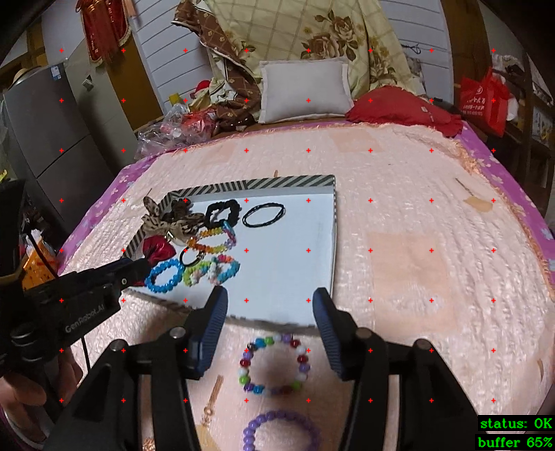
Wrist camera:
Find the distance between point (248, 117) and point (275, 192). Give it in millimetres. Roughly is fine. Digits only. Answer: 675
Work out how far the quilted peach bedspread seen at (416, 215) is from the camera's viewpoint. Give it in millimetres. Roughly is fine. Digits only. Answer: 252
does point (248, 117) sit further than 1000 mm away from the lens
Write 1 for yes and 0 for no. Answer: 0
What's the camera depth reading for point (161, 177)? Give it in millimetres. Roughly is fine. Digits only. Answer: 587
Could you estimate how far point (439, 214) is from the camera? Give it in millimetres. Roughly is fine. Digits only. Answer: 240
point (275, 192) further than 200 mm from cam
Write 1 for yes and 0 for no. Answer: 1
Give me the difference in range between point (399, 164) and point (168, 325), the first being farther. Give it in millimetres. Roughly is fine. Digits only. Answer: 110
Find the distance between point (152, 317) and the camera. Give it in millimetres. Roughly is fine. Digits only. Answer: 244
